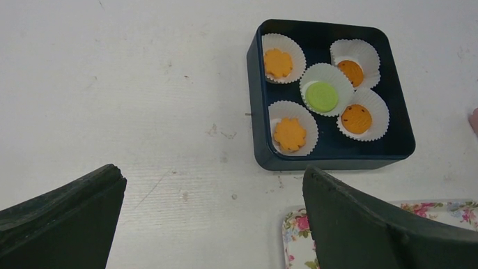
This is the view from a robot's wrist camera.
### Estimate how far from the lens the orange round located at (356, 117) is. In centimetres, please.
It's roughly 41.2 cm from the lens.

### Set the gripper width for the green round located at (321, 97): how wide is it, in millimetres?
Close to 45 mm.

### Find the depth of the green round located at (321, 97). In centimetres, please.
It's about 41.3 cm away.

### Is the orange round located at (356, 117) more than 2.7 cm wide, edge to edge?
Yes

